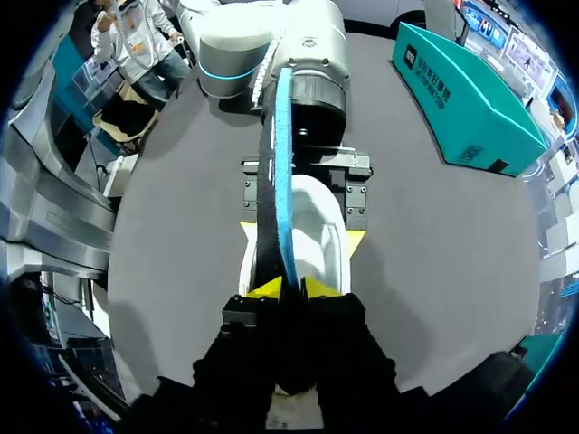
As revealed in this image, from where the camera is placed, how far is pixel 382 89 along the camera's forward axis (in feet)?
1.054

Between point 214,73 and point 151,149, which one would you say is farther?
point 151,149

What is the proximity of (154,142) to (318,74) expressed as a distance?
37.2 centimetres

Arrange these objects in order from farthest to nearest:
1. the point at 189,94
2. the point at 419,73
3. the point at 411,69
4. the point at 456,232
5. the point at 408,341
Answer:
1. the point at 189,94
2. the point at 411,69
3. the point at 419,73
4. the point at 456,232
5. the point at 408,341

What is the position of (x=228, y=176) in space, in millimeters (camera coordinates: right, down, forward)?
(-95, -46, 268)

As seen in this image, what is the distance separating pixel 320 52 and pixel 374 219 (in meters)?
0.205

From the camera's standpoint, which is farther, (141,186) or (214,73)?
(141,186)

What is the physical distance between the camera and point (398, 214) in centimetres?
22.4

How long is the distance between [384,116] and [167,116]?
18.84 inches

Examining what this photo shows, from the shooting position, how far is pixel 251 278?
0.128 metres

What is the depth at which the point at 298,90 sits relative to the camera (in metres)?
0.111

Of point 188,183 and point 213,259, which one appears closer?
point 213,259

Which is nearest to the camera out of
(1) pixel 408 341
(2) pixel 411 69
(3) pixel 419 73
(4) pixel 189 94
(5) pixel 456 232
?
(1) pixel 408 341

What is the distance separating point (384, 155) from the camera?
0.258 meters

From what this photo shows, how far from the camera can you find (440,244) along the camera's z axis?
7.94 inches

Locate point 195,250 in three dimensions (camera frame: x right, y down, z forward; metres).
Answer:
(-0.132, 0.057, 0.232)

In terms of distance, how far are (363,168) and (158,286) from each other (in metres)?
0.310

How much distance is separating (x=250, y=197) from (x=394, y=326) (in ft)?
0.740

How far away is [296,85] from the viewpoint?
112 millimetres

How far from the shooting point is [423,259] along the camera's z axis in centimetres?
19.9

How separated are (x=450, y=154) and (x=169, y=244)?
0.465 metres

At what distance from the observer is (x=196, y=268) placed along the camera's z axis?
22.3cm

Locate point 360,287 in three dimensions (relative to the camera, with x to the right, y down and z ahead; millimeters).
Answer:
(77, 90, 198)
